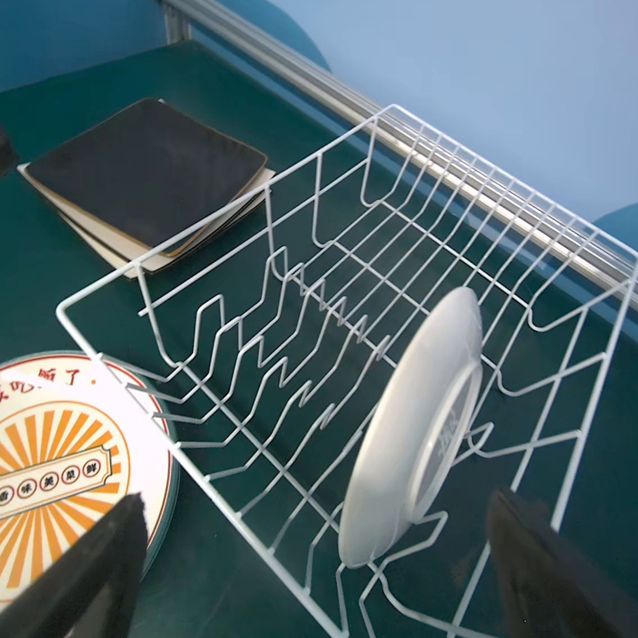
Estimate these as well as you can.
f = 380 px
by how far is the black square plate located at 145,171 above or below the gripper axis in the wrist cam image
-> up by 6mm
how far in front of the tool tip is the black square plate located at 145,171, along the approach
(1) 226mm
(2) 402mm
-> (2)
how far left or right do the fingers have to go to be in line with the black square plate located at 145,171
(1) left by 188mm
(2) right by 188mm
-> (1)
